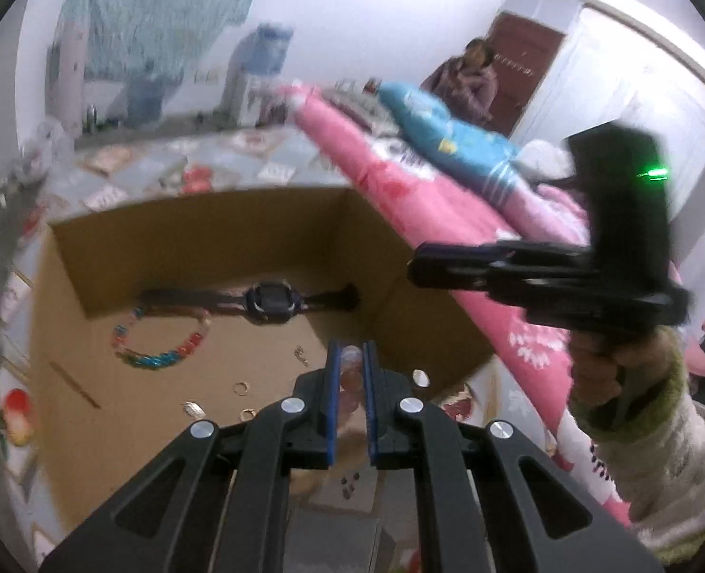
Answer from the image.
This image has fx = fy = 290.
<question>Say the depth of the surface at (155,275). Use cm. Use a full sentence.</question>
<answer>The depth of the surface at (155,275) is 22.8cm.</answer>
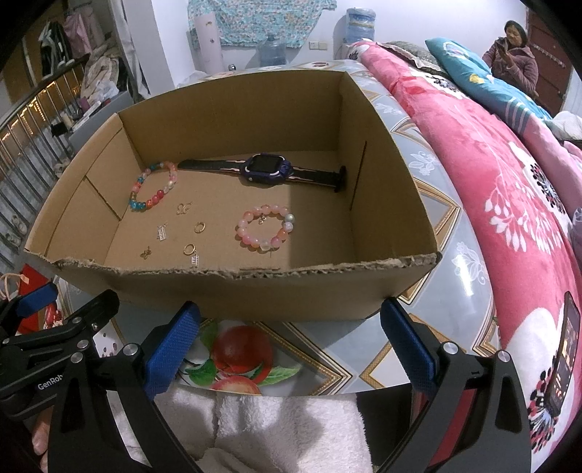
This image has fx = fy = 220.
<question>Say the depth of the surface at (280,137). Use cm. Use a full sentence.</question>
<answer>The depth of the surface at (280,137) is 26.0cm.</answer>
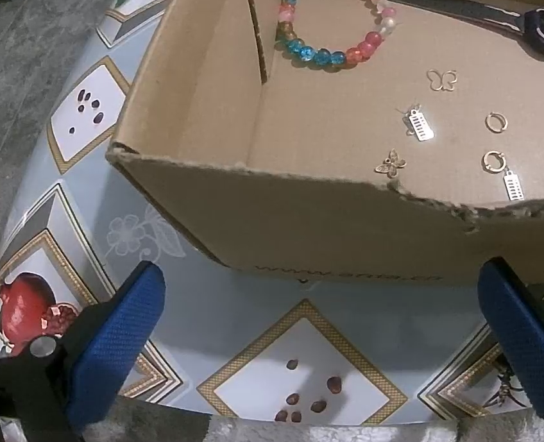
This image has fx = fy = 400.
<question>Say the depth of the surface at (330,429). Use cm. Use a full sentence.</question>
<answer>The depth of the surface at (330,429) is 18.3cm.</answer>
